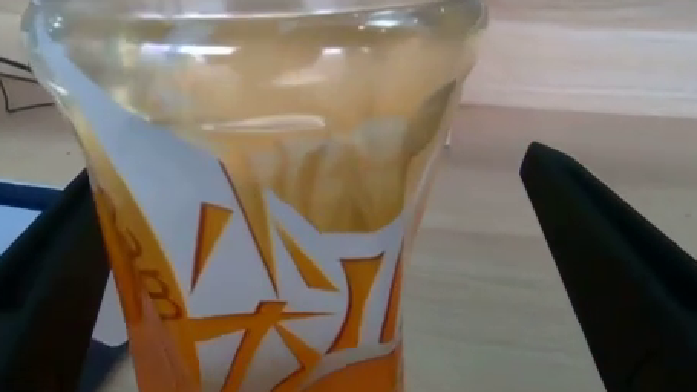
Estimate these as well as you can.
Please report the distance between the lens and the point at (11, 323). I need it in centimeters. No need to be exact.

7 cm

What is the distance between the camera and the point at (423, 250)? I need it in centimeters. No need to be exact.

27 cm

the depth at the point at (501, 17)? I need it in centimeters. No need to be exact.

43 cm

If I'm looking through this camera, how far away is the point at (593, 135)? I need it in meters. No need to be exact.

0.40 m

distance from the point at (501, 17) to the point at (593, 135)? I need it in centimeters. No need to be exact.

12 cm

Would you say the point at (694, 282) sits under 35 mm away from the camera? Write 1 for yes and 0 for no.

0

